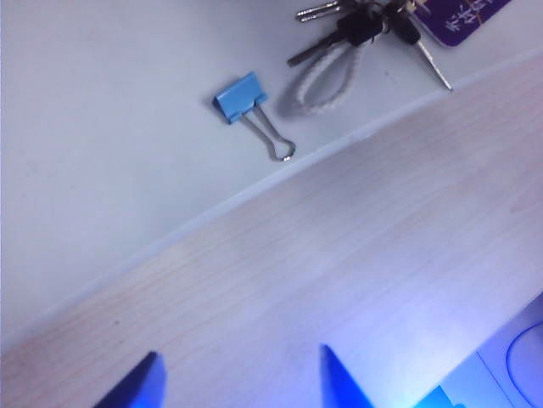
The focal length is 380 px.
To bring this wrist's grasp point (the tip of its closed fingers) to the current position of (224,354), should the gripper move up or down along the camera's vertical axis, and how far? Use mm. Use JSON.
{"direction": "down", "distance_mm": 50}

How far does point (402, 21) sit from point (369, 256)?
14.7 centimetres

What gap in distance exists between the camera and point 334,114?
217 mm

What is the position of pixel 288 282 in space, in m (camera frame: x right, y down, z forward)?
(0.007, 0.050, 0.247)

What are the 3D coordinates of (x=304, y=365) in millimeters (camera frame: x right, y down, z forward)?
(15, 97, 234)

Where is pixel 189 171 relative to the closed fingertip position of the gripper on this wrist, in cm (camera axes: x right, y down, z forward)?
(-3.5, -5.5, 9.8)

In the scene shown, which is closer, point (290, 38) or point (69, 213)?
point (69, 213)

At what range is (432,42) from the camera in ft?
0.796

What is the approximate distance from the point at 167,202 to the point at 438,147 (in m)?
0.211

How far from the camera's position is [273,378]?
0.229 metres

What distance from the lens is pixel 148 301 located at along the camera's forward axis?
0.228 meters

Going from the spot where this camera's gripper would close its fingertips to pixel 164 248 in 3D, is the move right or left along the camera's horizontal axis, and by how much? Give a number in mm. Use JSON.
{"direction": "left", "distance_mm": 45}

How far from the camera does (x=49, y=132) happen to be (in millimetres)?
185

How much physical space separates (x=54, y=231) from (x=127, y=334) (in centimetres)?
7.9

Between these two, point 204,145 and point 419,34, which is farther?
point 419,34

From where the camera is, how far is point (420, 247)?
271 mm

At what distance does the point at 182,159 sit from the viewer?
0.637 feet

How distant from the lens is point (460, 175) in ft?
0.960

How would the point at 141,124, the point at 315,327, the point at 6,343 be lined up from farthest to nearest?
the point at 315,327 → the point at 141,124 → the point at 6,343

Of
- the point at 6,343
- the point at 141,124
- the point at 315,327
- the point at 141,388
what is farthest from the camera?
the point at 315,327

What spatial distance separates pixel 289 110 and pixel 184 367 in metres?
0.157

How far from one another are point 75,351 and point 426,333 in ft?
0.699

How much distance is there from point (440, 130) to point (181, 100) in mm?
202

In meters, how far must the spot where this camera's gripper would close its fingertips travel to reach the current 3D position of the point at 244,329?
0.144

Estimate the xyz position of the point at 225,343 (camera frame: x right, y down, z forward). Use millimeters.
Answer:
(-32, 82, 229)

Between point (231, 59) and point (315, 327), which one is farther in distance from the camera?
point (315, 327)

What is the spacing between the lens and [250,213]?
25.4 centimetres
